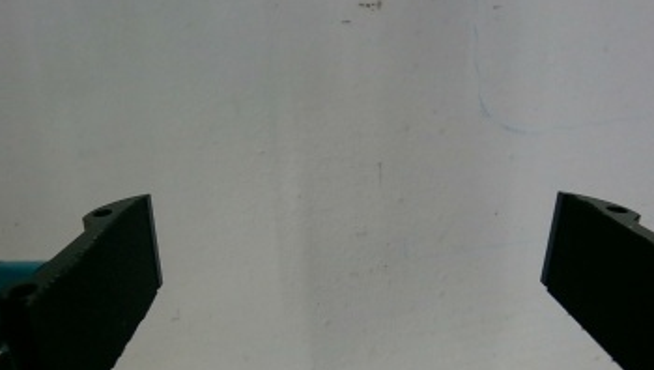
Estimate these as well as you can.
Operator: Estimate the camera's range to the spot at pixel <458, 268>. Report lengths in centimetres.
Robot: About 26.9 cm from the camera.
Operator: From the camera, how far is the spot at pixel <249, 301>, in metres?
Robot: It's 0.256 m away.
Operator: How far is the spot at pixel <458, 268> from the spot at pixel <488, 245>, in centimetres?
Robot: Straight line: 2.4 cm.
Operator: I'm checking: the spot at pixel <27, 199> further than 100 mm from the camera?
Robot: Yes.
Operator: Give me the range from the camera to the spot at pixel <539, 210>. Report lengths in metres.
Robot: 0.267 m from the camera.
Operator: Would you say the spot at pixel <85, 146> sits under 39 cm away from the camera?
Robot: Yes.
